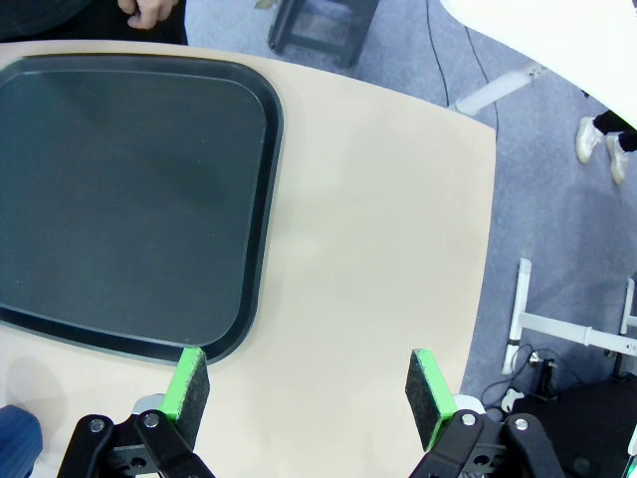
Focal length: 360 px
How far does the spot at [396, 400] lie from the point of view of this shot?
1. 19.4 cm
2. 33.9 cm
2. 33.9 cm
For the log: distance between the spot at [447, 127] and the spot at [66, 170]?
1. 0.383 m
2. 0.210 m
1. 0.383 m
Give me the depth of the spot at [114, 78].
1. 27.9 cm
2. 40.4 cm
1. 27.9 cm
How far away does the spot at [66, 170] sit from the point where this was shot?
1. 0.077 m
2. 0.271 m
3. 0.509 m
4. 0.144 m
2. 0.271 m
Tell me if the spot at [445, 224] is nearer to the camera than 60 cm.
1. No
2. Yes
2. Yes
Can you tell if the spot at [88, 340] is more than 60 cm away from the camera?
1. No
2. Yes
1. No
